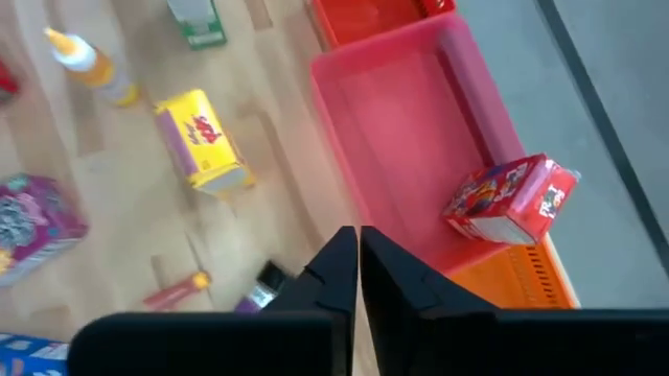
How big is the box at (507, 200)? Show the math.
Physical span ≈ 9.5 cm
Endpoints: (484, 239), (535, 155)
Span in the image = √((535 - 484)² + (239 - 155)²) = 98 px
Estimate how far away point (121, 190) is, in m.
0.365
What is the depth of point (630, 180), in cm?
143.2
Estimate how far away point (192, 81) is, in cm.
39.1
